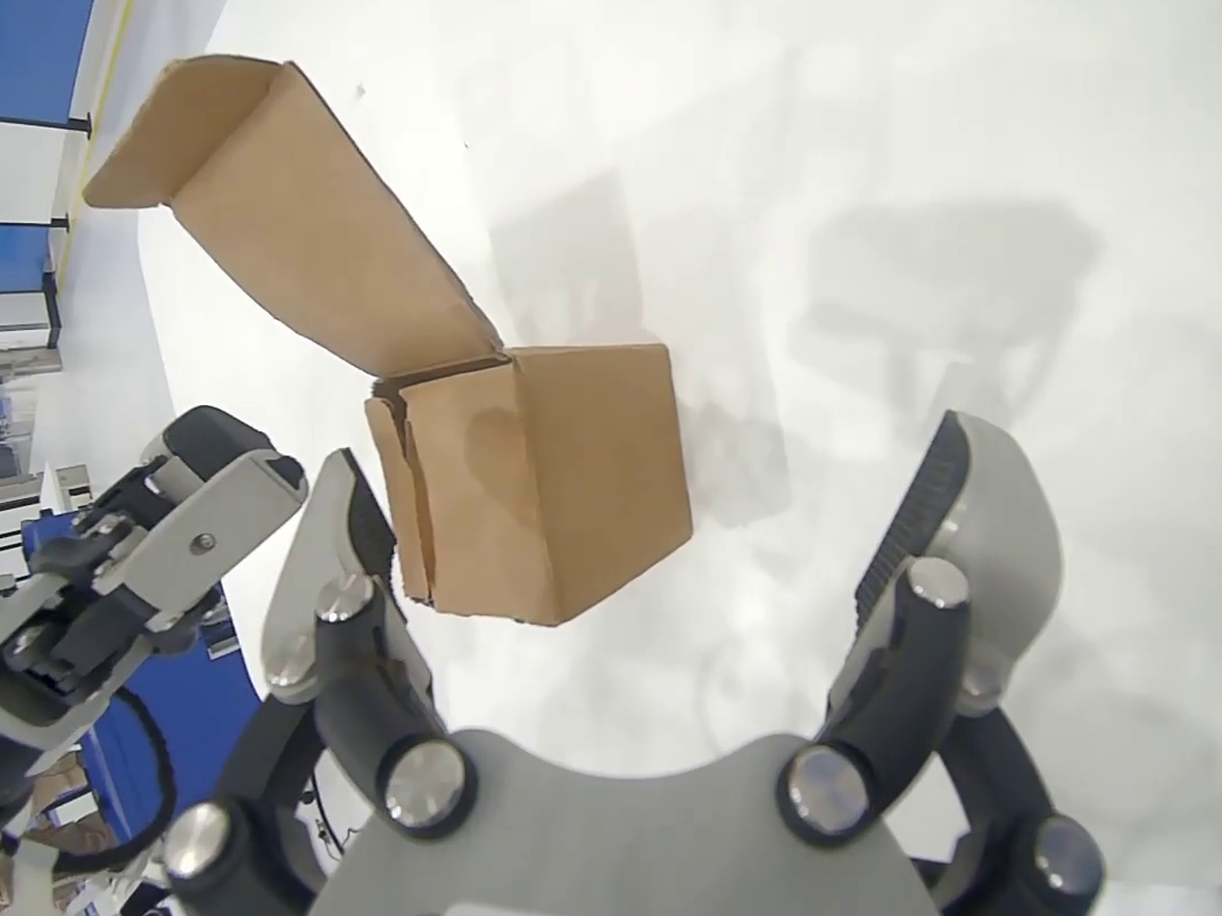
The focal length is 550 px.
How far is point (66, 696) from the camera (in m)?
0.14
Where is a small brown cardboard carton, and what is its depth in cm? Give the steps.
Location: (535, 469)
Opposite edges: (199, 58), (626, 582)
Span in pixels = sqrt((626 - 199)^2 + (582 - 58)^2) = 676 px
Real span ≈ 17.0 cm
Distance = focal length * real span / span in pixels = 550 * 17.0 / 676 = 13.8 cm
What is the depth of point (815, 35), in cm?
16.7
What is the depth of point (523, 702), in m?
0.30
